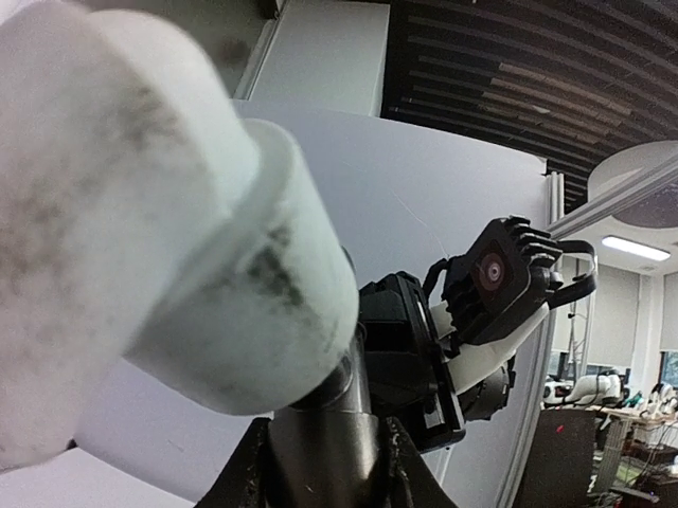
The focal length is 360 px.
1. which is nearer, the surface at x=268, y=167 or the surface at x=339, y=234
the surface at x=268, y=167
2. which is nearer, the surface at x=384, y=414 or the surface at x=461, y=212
the surface at x=384, y=414
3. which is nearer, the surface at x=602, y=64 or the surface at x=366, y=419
the surface at x=366, y=419
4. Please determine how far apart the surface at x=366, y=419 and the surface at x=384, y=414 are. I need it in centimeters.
9.0 centimetres
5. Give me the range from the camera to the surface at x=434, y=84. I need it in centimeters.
210.9 centimetres
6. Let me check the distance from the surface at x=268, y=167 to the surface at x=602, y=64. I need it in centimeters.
225.7 centimetres
